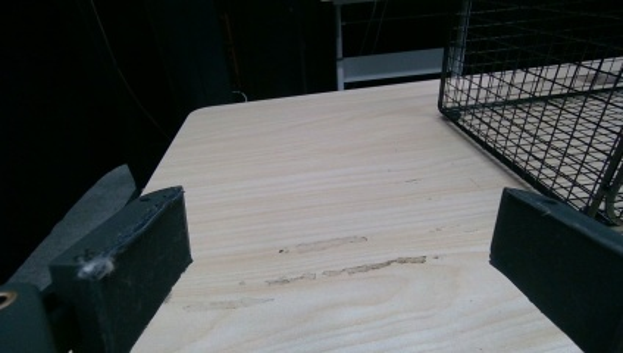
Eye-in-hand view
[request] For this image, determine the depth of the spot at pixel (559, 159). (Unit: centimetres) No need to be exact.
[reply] 27 cm.
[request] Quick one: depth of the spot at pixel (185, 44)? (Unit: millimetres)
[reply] 1222 mm.
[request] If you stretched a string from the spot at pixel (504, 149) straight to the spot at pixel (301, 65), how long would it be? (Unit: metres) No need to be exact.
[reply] 1.80 m.
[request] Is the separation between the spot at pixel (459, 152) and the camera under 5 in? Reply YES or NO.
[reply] NO.
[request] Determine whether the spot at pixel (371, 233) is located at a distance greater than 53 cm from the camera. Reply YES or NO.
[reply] NO.
